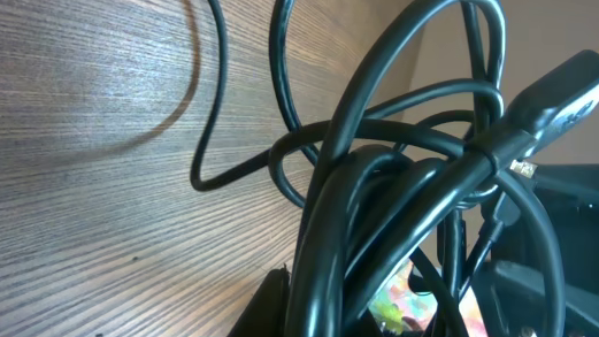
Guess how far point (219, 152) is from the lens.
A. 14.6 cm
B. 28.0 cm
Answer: B
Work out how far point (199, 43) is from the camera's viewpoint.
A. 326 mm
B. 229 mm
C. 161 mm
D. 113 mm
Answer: B
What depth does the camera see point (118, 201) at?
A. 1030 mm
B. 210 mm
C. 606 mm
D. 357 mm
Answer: B
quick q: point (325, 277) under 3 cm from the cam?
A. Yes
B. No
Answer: B
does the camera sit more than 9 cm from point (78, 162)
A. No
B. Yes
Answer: B
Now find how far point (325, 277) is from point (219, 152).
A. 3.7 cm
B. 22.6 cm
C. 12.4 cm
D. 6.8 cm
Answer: B
